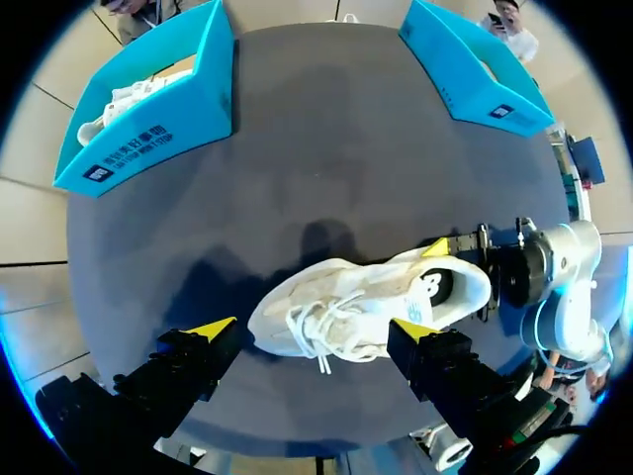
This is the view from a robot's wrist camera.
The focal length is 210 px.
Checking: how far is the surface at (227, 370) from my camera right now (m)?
0.271
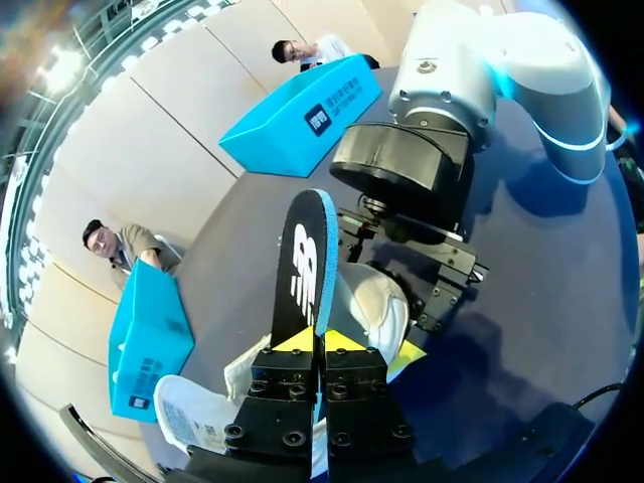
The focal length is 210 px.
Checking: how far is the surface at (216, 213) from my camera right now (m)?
0.576
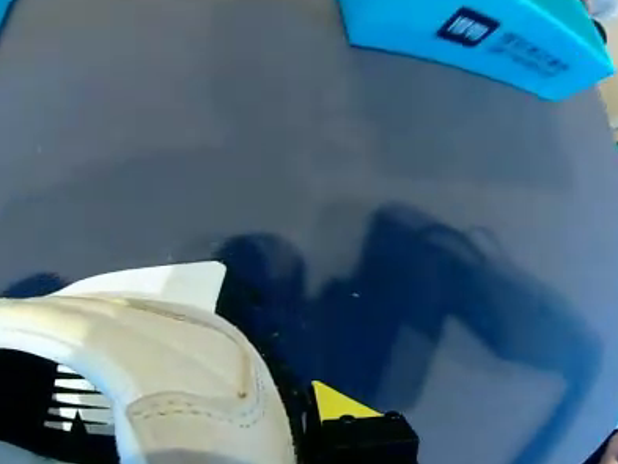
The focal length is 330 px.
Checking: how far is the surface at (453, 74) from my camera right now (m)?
0.334
